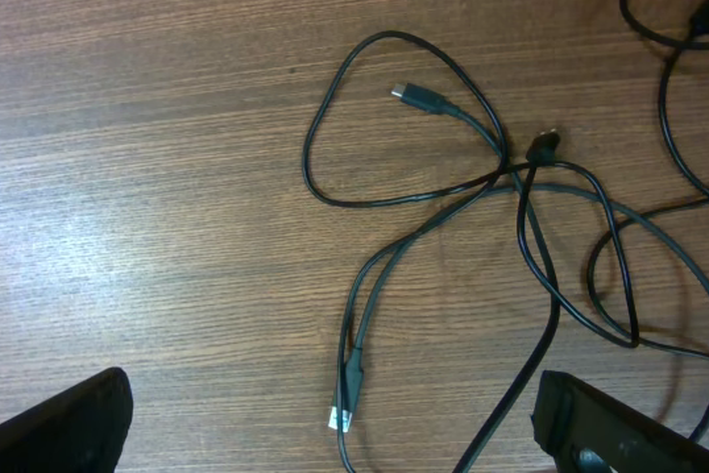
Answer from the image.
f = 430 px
**Question:** Which way should the end effector shift to line up with the small plug seen at (415, 96), left or right?
**Answer:** Right

**Question:** wrist view, how much up or down to line the jaws with the small plug seen at (415, 96)?
**Answer:** 40 millimeters up

